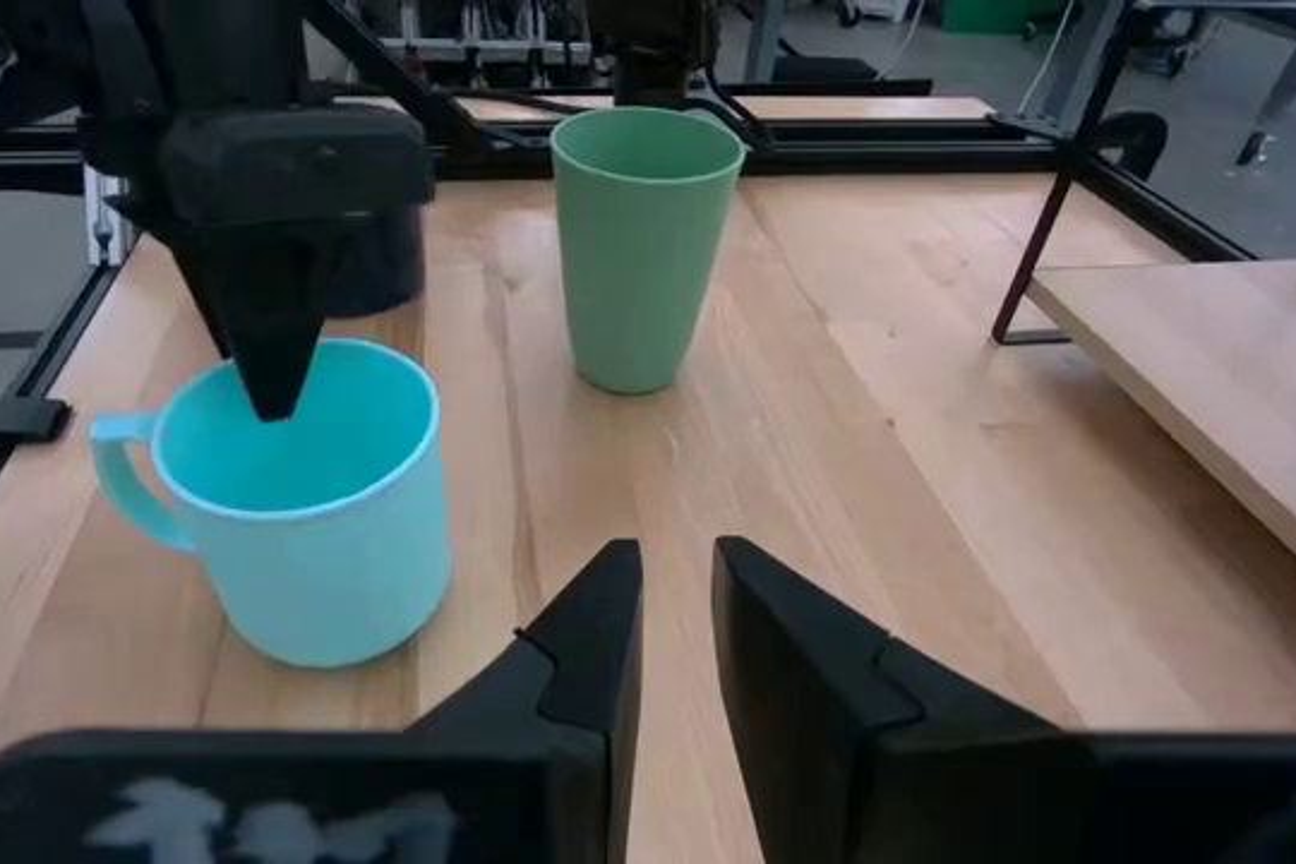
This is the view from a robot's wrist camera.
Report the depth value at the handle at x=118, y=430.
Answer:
9.9 inches
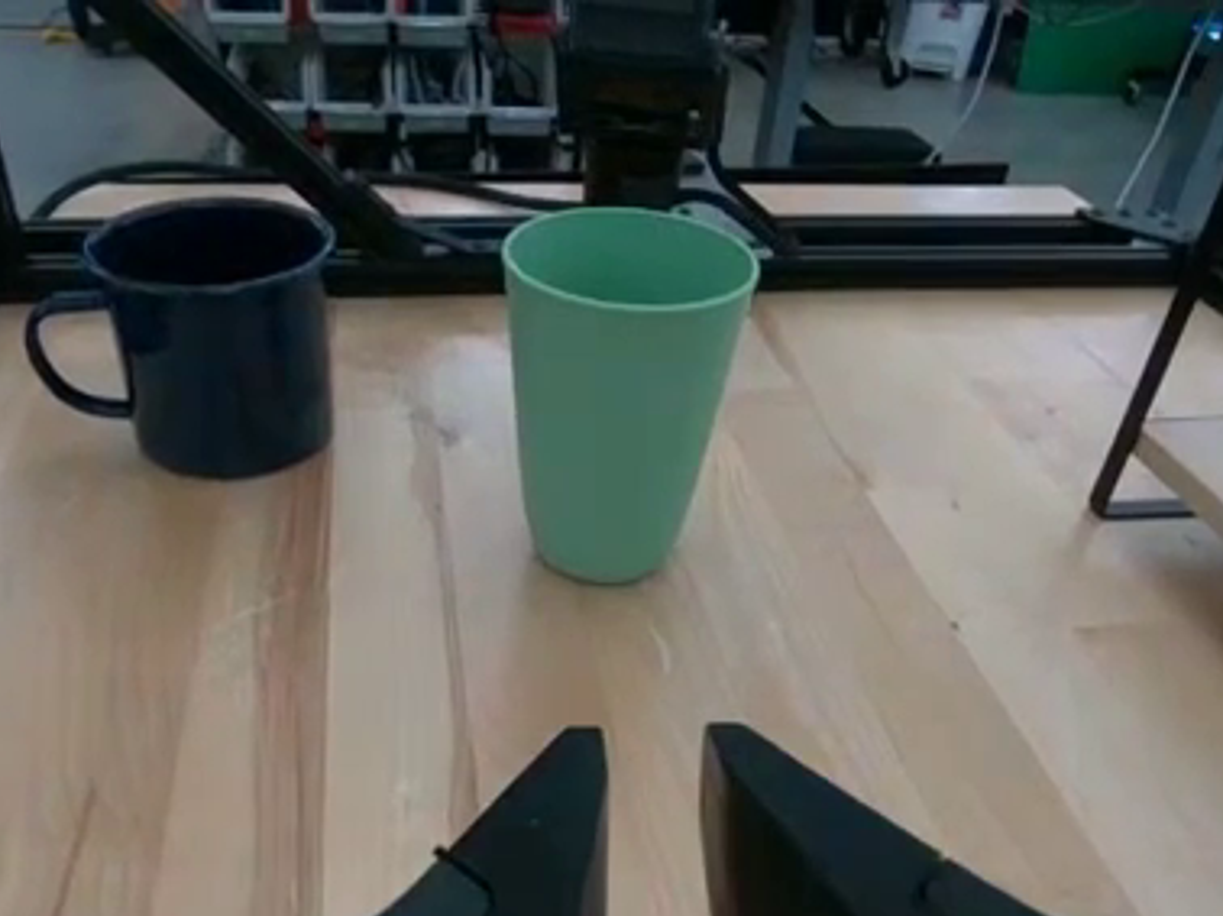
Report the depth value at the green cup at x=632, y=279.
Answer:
15.4 inches
